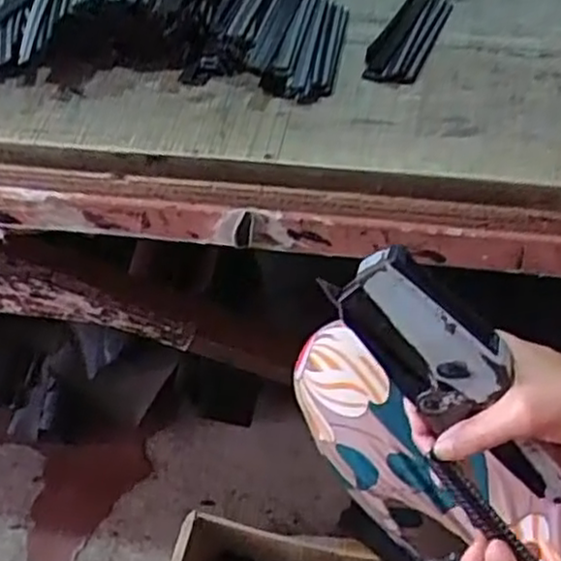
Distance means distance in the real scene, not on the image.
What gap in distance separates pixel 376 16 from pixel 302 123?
128 millimetres

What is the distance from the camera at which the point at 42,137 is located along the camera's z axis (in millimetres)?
505

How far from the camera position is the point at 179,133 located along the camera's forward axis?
499 mm

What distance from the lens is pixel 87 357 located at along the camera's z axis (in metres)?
1.213

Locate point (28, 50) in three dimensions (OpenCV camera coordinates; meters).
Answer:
(-0.172, -0.157, 0.512)

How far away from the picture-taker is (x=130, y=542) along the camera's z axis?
1.182 meters

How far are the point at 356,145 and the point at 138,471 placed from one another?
0.925 meters

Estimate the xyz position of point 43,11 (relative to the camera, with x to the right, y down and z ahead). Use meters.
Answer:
(-0.164, -0.186, 0.517)

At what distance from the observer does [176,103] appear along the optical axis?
20.62 inches

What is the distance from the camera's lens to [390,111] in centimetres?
50.4

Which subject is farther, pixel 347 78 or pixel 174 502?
pixel 174 502

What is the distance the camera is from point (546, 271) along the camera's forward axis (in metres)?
0.502

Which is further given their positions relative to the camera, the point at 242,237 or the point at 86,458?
the point at 86,458

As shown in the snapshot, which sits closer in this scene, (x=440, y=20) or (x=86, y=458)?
(x=440, y=20)

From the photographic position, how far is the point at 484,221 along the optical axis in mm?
478

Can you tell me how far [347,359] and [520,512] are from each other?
0.537 feet

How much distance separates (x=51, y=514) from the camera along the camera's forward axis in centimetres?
122.3

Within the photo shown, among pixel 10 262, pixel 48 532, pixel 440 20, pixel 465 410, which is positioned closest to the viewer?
pixel 465 410

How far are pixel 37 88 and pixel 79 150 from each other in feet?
0.243

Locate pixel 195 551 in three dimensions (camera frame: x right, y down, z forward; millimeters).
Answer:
(-106, 338, 920)

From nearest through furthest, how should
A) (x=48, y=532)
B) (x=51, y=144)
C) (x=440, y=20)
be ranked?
(x=51, y=144)
(x=440, y=20)
(x=48, y=532)

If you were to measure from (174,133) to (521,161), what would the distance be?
228mm

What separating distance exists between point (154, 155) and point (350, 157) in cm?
13.1
